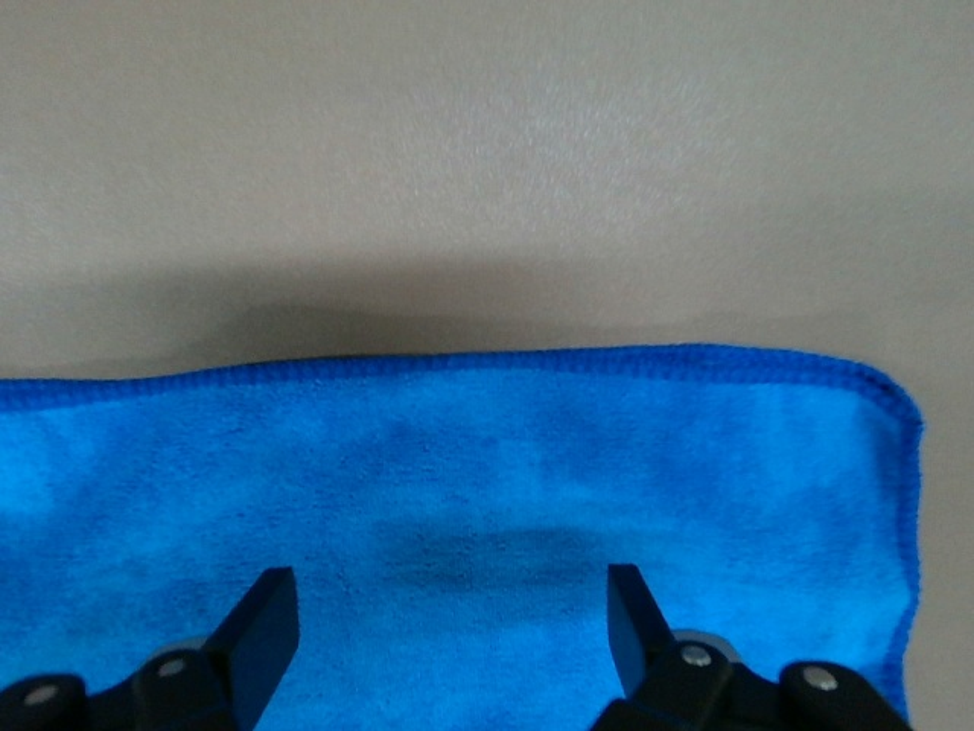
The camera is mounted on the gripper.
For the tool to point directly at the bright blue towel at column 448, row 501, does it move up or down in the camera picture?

up

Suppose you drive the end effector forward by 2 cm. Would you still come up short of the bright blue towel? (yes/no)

no

